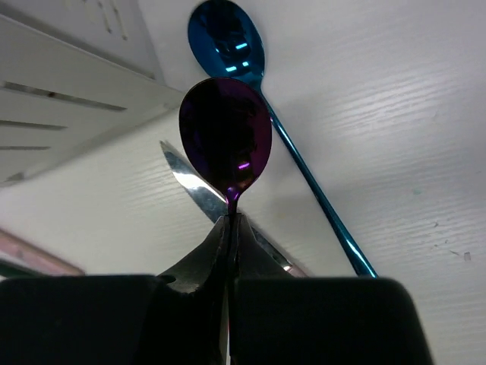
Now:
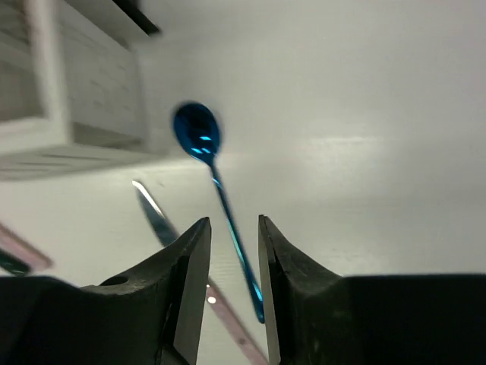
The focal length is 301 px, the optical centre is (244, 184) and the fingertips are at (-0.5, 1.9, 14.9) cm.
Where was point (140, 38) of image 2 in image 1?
out of view
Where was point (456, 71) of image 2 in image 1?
out of view
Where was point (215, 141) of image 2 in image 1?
[255, 47]
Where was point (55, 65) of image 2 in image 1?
out of view
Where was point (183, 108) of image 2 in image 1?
[199, 6]
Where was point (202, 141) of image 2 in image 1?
[237, 52]
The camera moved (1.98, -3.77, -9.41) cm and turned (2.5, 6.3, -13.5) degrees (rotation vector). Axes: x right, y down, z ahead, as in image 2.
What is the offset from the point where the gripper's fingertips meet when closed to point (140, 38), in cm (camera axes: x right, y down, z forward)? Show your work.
Same point in image 1: out of view, so can't triangulate
Depth by eye ≈ 28.7 cm
Right of the camera ≈ -10.0 cm
Down from the camera ≈ -14.1 cm
Offset = (right, down, depth) - fingertips = (-10.0, -14.1, 28.7) - (-0.5, 1.9, 14.9) = (-9.5, -16.0, 13.8) cm
Is that point where the fingertips would close? no
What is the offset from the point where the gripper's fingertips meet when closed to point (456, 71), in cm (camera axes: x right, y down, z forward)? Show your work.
Same point in image 1: out of view, so can't triangulate
Depth by eye ≈ 25.5 cm
Right of the camera ≈ 18.3 cm
Down from the camera ≈ -9.7 cm
Offset = (right, down, depth) - fingertips = (18.3, -9.7, 25.5) - (-0.5, 1.9, 14.9) = (18.8, -11.6, 10.6) cm
Is that point where the fingertips would close? no
